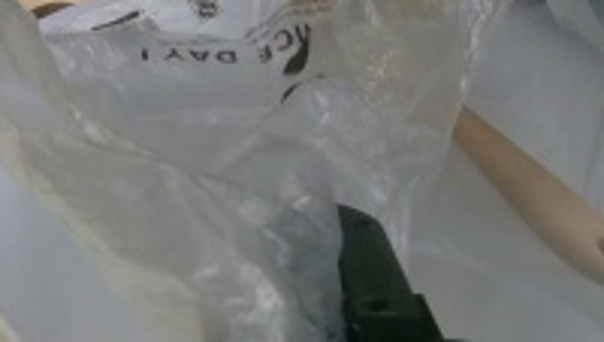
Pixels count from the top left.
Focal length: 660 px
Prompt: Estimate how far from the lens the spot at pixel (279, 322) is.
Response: ~3 inches

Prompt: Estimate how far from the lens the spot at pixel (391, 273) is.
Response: ~4 inches

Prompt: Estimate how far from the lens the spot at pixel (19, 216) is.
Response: ~12 inches

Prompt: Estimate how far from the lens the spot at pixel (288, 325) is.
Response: ~3 inches

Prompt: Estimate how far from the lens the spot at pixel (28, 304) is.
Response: ~11 inches

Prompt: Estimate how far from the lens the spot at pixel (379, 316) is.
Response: ~3 inches

